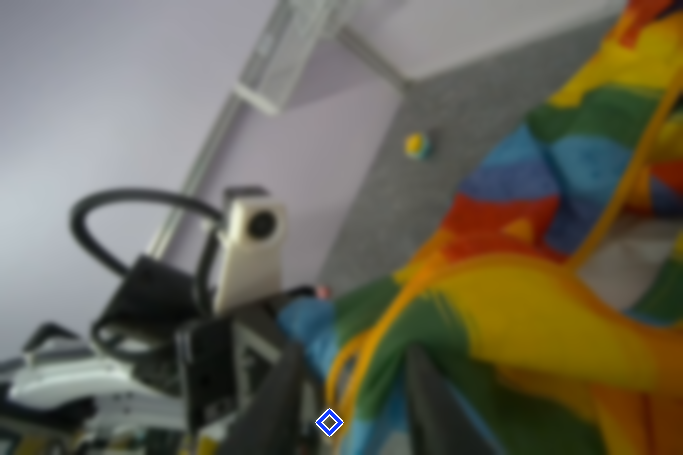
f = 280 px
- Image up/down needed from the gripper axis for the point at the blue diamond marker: down
